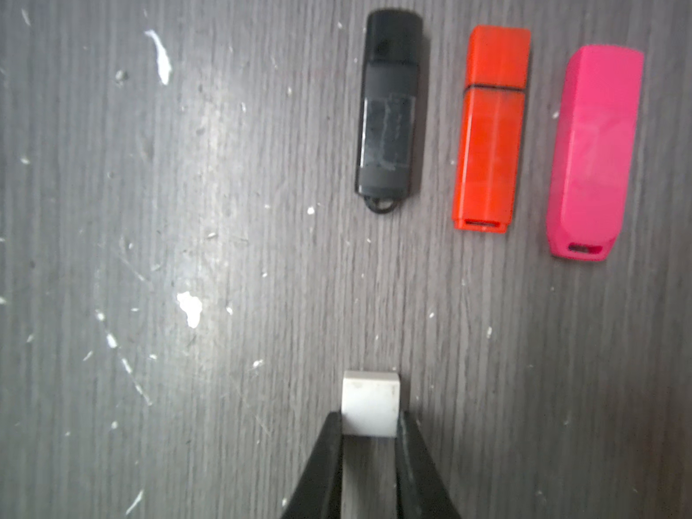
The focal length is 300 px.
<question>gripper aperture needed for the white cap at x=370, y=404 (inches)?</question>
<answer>0.7 inches</answer>
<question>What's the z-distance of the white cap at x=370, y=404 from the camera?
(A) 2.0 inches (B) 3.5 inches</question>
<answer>(B)</answer>
